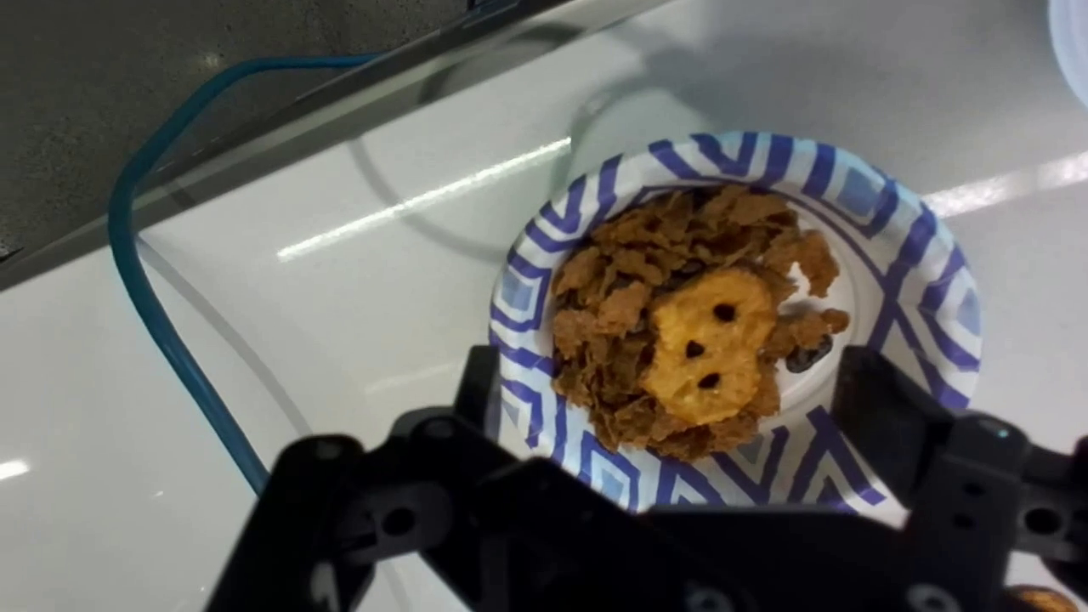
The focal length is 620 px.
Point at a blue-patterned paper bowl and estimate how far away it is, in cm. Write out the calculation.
Location: (904, 286)
Edge pixels: (489, 322), (978, 320)
Size in pixels = sqrt((978 - 489)^2 + (322 - 320)^2) = 489 px
Real size: about 14.3 cm
Depth = focal length * real size / size in pixels = 620 * 14.3 / 489 = 18.1 cm
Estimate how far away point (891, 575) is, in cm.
7.4
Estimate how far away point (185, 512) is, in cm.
36.7
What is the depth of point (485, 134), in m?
0.217
